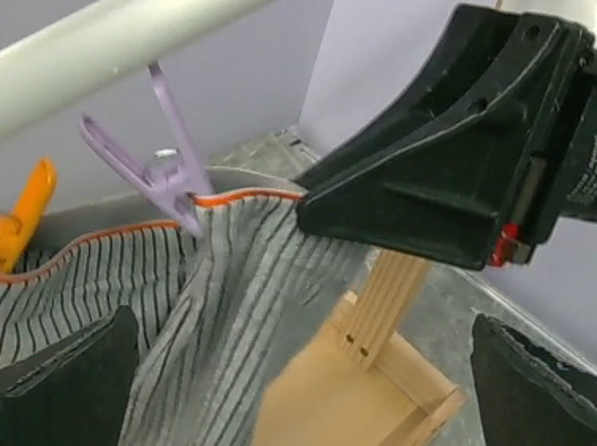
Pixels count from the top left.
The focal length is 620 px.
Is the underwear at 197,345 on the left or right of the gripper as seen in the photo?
left
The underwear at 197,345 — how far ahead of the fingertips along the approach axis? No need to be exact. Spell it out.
forty-seven millimetres
